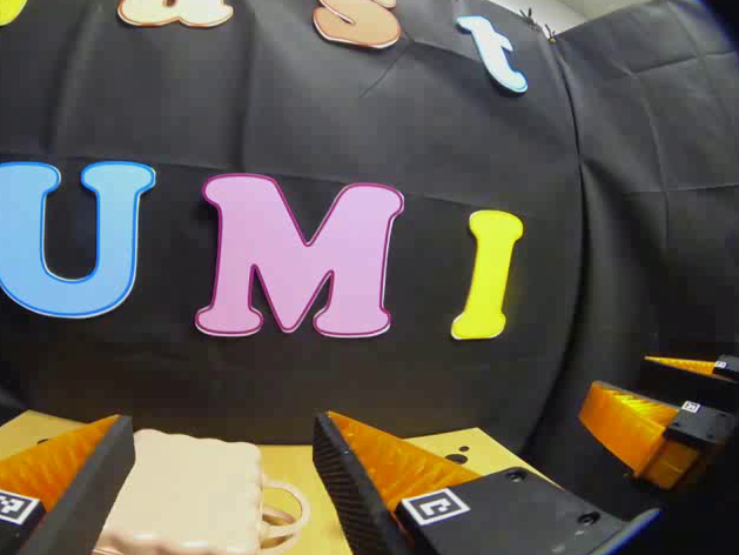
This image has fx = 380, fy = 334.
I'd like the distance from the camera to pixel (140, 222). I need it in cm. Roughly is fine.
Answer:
About 54cm.
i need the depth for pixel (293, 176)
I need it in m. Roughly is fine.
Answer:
0.64m.
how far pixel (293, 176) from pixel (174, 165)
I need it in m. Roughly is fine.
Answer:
Best guess: 0.21m.
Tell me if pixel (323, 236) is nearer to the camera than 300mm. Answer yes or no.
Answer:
No
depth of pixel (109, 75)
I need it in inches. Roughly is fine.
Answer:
About 19in.
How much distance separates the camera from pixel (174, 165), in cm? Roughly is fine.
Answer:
It's roughly 55cm from the lens.
